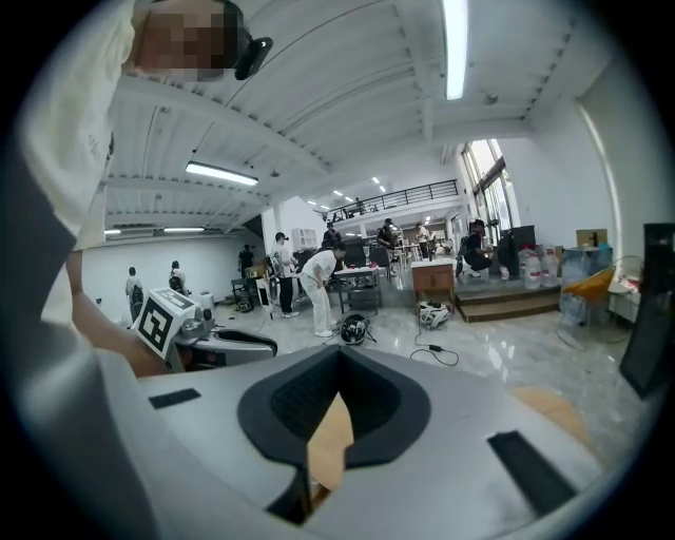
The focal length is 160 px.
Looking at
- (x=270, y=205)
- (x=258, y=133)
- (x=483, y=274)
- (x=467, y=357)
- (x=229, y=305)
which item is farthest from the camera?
(x=229, y=305)

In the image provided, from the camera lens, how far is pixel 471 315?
1730 millimetres

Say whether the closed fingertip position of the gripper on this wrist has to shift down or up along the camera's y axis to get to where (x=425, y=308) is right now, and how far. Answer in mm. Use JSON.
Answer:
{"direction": "down", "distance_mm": 603}

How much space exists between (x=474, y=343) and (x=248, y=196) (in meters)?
5.11

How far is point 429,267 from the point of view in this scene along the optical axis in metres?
2.26

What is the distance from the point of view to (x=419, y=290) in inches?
94.48

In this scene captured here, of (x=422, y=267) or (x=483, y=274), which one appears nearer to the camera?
(x=422, y=267)

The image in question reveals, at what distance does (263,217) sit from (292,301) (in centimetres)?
276.5

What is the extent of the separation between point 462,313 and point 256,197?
5.06m

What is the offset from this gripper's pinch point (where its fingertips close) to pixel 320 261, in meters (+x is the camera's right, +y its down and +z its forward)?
(-0.256, -0.057, 2.163)

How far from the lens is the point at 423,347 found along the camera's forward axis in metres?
1.54

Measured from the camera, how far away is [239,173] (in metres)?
2.22

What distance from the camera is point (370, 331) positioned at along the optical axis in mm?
2186

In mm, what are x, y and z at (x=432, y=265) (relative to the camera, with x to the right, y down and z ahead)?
(1446, 62, 2229)

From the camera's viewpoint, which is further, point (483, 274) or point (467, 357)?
point (483, 274)

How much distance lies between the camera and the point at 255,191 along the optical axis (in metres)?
3.63

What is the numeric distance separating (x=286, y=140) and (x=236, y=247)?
4928 mm

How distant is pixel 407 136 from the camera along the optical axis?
2.35 m

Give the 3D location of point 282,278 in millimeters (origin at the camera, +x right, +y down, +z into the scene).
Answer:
(-1186, 374, 3235)

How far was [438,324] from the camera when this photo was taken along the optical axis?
193.8 cm

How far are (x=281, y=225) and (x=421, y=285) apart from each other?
360.4cm

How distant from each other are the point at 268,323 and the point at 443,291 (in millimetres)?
3377

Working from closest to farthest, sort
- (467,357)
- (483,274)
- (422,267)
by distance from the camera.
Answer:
(467,357) → (422,267) → (483,274)

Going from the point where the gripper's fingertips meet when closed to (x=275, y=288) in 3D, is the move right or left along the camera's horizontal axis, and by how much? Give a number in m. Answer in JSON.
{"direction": "left", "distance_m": 1.316}

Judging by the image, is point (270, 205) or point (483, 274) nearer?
point (483, 274)

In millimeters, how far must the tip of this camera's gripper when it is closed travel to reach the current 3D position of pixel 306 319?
3237

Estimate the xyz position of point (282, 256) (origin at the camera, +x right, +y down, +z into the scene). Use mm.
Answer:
(-1194, -94, 3268)
